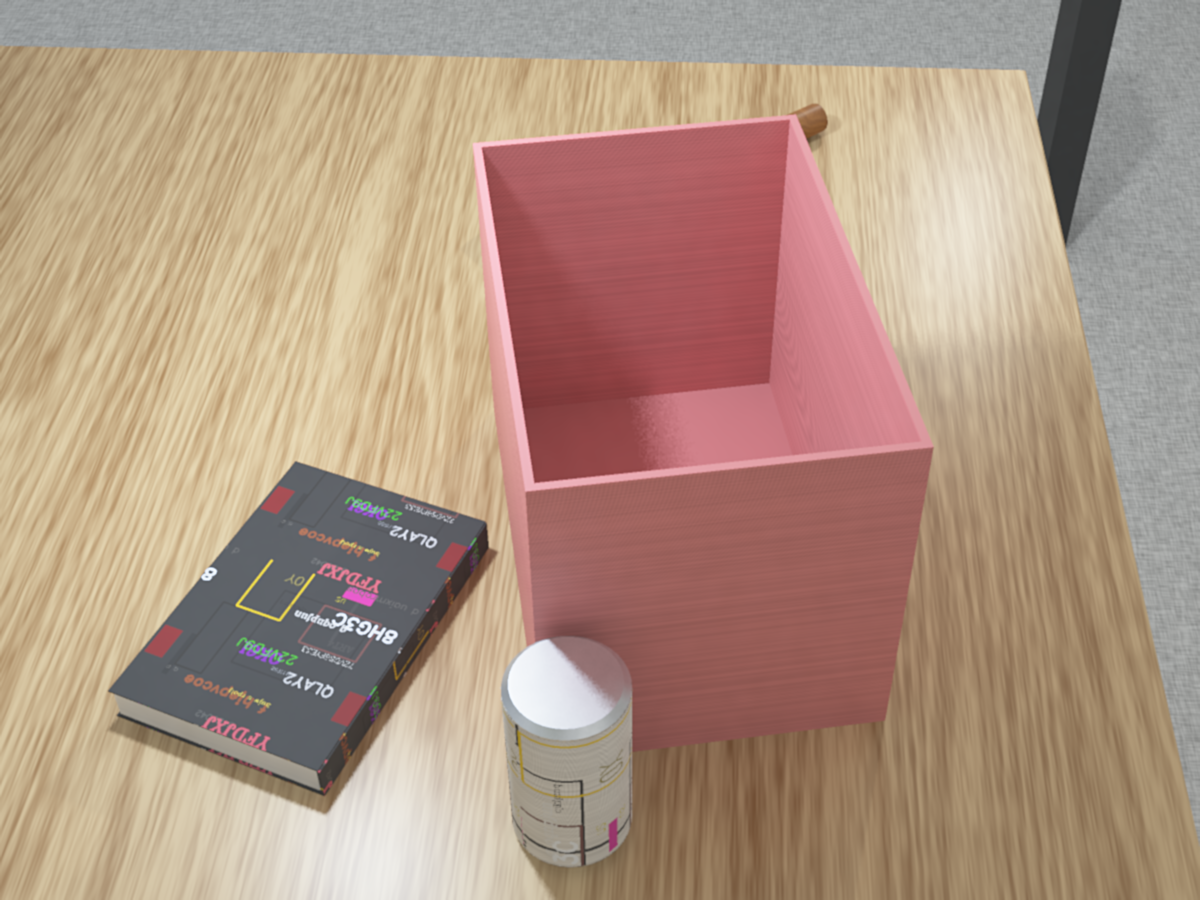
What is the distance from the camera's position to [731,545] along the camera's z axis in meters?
0.83

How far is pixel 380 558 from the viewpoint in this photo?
1.01m

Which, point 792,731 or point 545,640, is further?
point 792,731

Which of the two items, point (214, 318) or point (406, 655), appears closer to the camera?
point (406, 655)

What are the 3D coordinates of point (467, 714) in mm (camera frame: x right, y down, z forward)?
(-77, 155, 957)

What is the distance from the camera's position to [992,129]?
1392 millimetres

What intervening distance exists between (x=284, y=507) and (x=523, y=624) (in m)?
0.17

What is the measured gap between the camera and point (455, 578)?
3.319 feet

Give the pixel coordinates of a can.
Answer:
(569, 749)

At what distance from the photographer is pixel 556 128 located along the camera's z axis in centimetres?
140.2

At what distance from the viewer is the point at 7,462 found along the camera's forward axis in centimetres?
111.5

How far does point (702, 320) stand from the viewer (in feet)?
3.64

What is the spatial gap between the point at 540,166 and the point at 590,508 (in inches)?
11.63

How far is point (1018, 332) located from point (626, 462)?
31.9 centimetres

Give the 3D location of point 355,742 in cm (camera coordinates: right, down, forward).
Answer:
(-14.0, 16.7, 93.6)

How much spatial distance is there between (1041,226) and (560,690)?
2.201ft

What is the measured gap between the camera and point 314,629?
97.3cm

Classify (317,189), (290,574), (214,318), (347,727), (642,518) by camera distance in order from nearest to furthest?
(642,518) < (347,727) < (290,574) < (214,318) < (317,189)
